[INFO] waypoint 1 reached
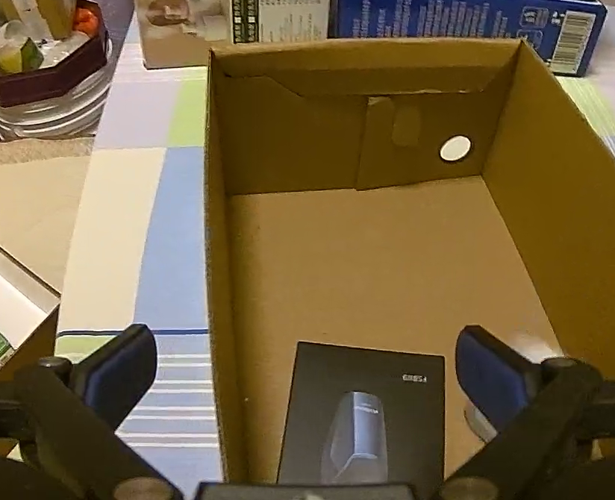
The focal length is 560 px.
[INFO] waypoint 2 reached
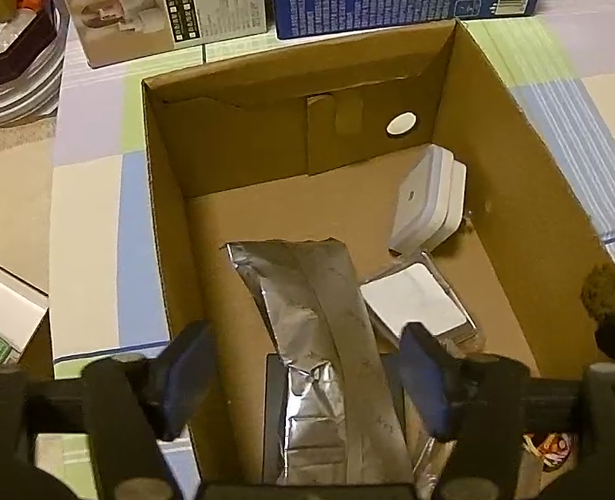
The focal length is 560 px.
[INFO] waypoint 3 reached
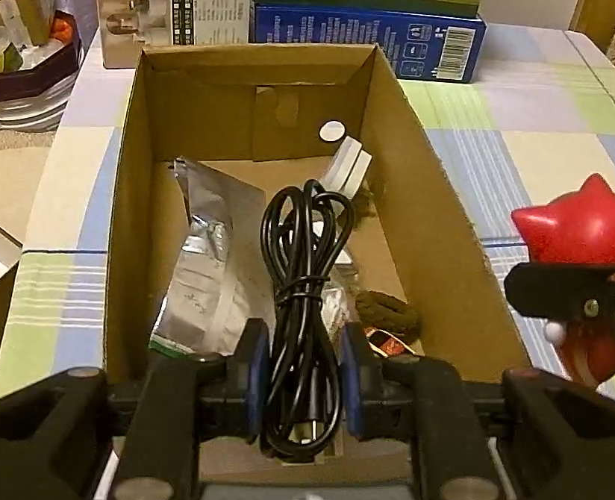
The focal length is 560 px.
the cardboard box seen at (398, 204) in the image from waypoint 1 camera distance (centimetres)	41.0
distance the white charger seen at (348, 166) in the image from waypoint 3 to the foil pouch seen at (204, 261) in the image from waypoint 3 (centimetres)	17.9
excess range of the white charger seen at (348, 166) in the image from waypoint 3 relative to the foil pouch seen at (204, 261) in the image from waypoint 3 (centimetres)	13.0
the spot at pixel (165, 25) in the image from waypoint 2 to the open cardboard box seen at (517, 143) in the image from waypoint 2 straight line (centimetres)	33.8
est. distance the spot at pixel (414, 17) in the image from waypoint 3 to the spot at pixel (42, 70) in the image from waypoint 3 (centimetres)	82.0
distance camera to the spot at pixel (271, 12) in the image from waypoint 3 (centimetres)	58.6
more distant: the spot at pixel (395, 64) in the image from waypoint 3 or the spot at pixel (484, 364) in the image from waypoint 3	spot at pixel (395, 64) in the image from waypoint 3
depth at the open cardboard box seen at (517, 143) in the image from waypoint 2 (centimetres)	30.8
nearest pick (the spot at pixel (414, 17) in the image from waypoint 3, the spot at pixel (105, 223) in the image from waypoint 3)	spot at pixel (105, 223) in the image from waypoint 3
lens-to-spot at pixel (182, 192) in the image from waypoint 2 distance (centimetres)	41.1
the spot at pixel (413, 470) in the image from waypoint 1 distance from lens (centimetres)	24.4
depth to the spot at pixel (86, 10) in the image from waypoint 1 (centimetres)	101.3
